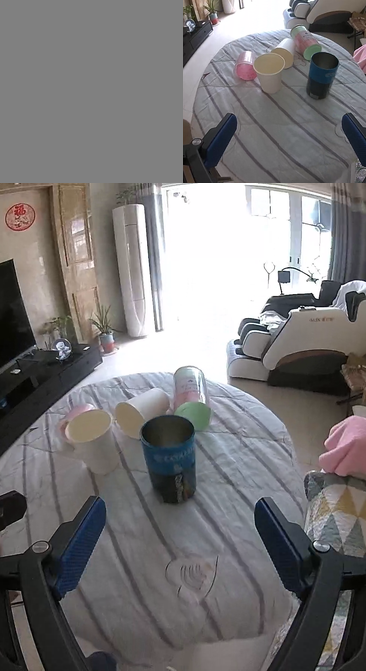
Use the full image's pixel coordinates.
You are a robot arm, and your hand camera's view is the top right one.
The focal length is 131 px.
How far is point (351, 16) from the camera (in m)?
1.678
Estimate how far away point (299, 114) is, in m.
0.309
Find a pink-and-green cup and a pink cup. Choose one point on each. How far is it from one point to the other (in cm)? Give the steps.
Pink-and-green cup: at (305, 42), depth ≈ 40.4 cm
Pink cup: at (245, 65), depth ≈ 33.6 cm
Offset in the image plane ≈ 18.9 cm
Depth offset = 40.4 - 33.6 = 6.8 cm
Total distance = sqrt(offset in the image plane^2 + depth offset^2) = sqrt(18.9^2 + 6.8^2) = 20.1 cm
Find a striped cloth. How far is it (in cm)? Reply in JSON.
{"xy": [283, 128], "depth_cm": 28.4}
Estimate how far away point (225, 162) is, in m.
0.218
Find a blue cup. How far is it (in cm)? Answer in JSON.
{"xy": [322, 76], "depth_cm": 27.6}
